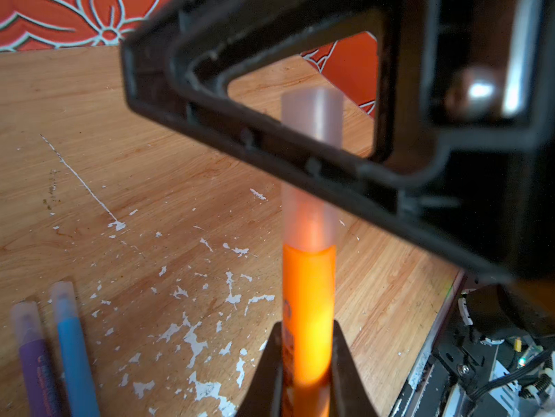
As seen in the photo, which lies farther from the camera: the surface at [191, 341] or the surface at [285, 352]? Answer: the surface at [191, 341]
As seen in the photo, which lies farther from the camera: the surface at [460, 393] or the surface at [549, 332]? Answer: the surface at [460, 393]
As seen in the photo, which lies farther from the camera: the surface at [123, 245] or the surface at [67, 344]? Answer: the surface at [123, 245]
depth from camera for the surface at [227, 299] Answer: 27.9 cm
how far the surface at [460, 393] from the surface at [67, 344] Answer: 42.0 cm
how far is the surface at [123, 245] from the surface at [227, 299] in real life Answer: 13.3 cm
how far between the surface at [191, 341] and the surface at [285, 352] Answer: 22.6 cm
